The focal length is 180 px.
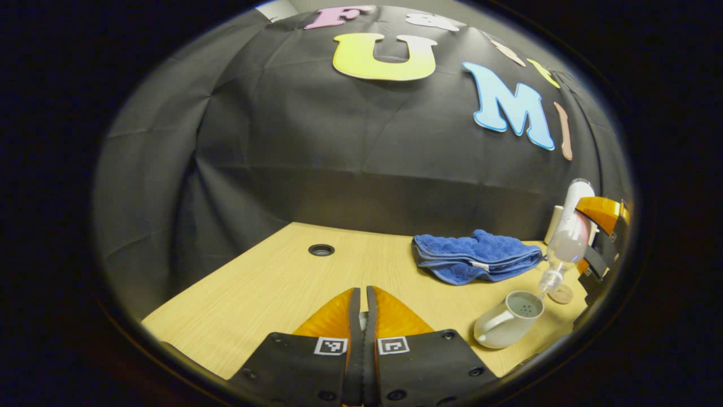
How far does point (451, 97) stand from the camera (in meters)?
0.381

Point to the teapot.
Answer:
(508,327)

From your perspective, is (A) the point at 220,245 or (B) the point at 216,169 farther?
(A) the point at 220,245

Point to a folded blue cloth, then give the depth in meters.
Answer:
[477,263], 0.273 meters

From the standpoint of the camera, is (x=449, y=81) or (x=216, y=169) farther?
(x=216, y=169)

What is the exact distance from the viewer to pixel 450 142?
0.412 metres

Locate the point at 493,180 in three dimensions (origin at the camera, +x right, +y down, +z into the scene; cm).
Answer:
(37.8, -8.8, 41.3)

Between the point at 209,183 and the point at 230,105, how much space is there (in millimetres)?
287

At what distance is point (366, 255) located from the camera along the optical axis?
0.385 meters

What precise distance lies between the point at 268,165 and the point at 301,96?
0.240 metres

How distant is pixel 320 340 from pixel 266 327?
15.9cm

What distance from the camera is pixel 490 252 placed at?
0.321 m

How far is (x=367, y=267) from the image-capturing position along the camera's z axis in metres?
0.336

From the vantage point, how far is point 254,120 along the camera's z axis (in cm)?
39.5

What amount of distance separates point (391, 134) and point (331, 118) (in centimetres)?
16.0

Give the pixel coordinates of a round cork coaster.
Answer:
(561, 293)

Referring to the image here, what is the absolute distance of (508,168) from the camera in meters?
0.396

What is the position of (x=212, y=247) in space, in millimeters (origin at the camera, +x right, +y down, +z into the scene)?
(-523, 159, 459)

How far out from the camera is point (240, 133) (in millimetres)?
402

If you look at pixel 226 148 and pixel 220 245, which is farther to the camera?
pixel 220 245

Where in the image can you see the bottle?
[565, 240]
